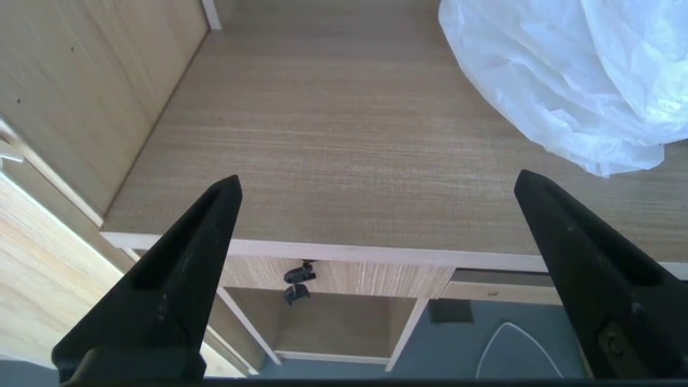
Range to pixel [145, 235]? 28.5cm
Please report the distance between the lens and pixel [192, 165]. 32.4cm
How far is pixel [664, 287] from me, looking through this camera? 7.5cm
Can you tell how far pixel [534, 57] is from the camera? 29.8cm
